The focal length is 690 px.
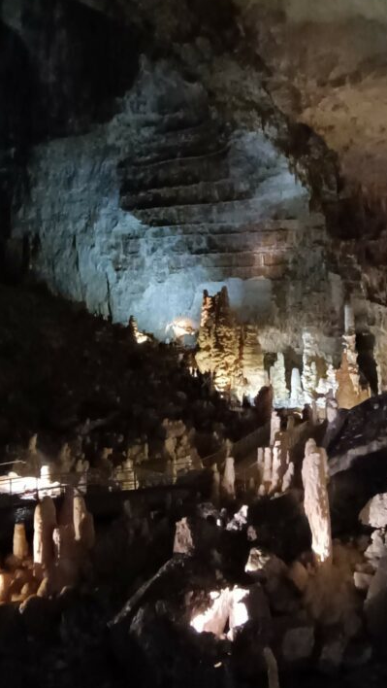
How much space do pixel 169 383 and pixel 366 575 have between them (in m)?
11.3

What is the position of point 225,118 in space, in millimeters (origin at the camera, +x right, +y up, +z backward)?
(816, 5716, -17509)

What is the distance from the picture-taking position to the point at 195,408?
16507 mm

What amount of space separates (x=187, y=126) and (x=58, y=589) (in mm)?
14251

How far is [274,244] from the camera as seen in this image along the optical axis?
63.6 ft

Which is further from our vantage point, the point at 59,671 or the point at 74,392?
the point at 74,392

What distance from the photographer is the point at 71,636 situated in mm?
7208

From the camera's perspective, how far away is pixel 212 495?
33.6 feet

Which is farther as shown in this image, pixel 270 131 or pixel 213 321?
pixel 213 321

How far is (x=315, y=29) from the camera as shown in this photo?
40.4 ft

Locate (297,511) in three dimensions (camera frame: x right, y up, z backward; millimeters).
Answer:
(1284, -2072, -8402)

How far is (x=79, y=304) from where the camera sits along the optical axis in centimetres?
2267

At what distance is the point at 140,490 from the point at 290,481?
2.85 metres

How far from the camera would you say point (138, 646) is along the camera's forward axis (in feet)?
21.5

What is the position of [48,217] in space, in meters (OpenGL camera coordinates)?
(-4.85, 4.22, -23.16)

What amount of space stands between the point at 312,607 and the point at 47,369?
1159cm

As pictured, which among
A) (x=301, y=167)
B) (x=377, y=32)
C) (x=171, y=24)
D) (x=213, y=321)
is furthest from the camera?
(x=213, y=321)

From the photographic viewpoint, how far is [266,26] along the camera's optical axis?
12.7 meters

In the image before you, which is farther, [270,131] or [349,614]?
[270,131]

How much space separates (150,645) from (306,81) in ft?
36.6

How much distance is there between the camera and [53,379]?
55.1 ft

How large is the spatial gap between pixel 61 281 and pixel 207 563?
17.2 metres

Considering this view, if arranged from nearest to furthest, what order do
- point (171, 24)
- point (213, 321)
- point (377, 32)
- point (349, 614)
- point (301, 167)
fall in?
1. point (349, 614)
2. point (377, 32)
3. point (171, 24)
4. point (301, 167)
5. point (213, 321)
